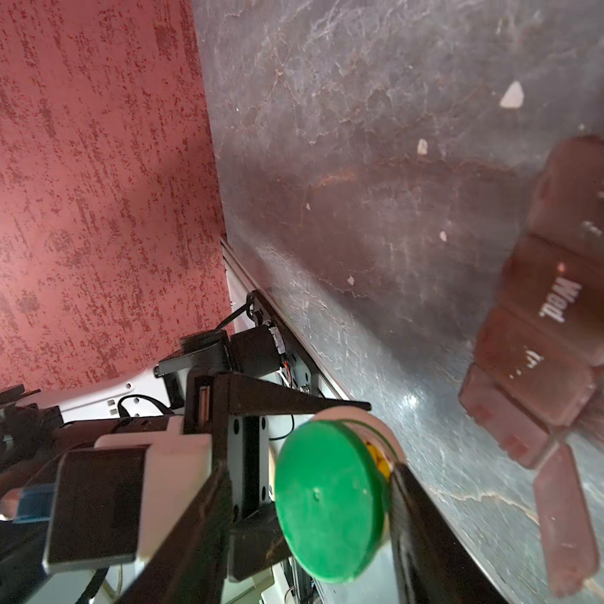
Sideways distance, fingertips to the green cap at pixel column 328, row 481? Right by 0.8 cm.
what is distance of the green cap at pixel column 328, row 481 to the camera 10.0 cm.
